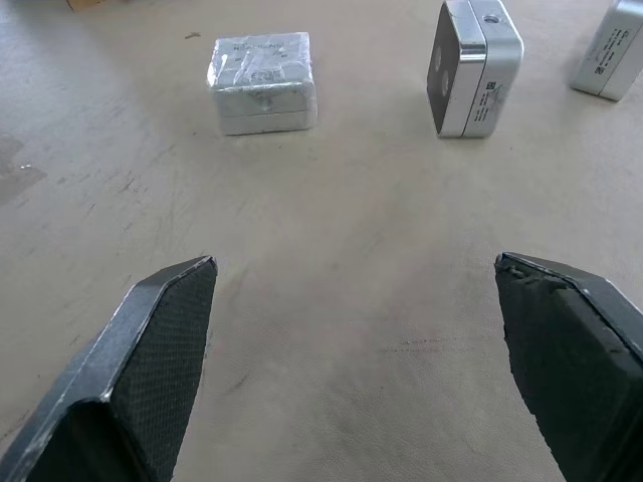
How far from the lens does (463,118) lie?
0.524 feet

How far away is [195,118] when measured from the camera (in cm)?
18.1

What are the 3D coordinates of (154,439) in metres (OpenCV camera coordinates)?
(-0.026, 0.032, 0.064)

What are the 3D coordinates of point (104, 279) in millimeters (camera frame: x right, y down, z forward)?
(-69, 13, 129)

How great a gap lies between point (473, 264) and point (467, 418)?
0.155 ft

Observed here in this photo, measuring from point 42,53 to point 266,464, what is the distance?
25.2 cm

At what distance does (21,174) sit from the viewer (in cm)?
16.3

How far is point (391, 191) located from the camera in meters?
0.148

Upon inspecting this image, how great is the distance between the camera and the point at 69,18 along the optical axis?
0.250 m

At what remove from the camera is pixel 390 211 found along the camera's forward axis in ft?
0.464

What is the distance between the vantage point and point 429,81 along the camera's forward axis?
181 millimetres

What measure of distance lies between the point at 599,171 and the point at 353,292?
0.108 metres

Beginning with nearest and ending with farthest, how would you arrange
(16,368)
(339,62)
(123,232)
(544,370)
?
1. (544,370)
2. (16,368)
3. (123,232)
4. (339,62)

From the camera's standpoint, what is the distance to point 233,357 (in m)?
0.111

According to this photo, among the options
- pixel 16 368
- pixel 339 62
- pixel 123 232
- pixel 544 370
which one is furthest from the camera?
pixel 339 62

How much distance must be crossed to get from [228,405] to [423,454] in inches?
1.96

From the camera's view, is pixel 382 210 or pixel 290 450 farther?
pixel 382 210

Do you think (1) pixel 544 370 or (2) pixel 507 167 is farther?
(2) pixel 507 167

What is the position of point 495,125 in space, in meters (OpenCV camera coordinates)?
(0.073, -0.047, 0.160)

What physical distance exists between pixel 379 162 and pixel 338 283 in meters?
0.059

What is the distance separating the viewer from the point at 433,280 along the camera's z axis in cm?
12.3

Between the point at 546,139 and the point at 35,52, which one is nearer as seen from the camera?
the point at 546,139

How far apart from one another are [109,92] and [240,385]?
0.550 feet
